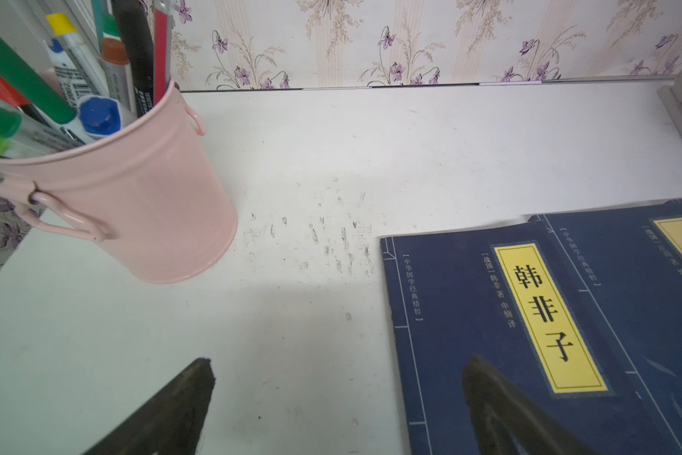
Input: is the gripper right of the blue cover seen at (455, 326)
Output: No.
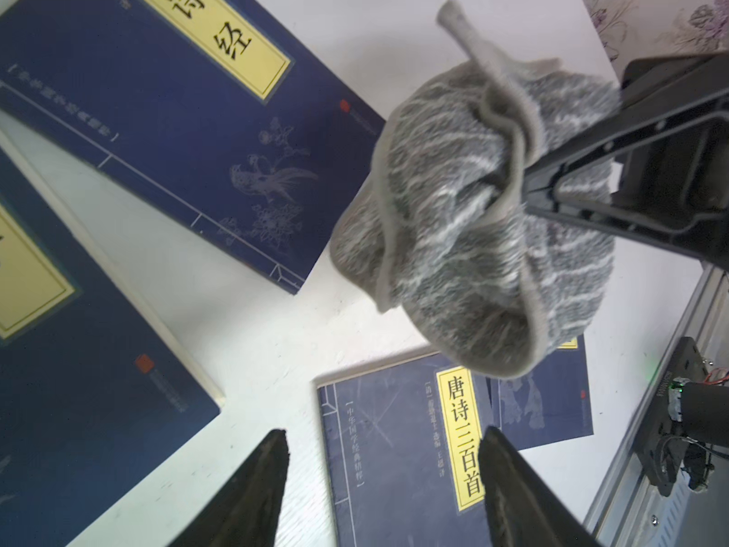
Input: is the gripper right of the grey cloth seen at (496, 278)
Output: No.
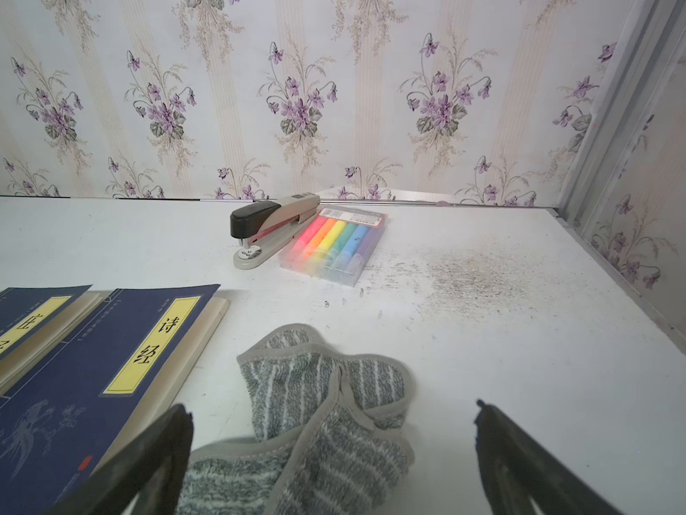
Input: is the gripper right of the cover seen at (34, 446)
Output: Yes.
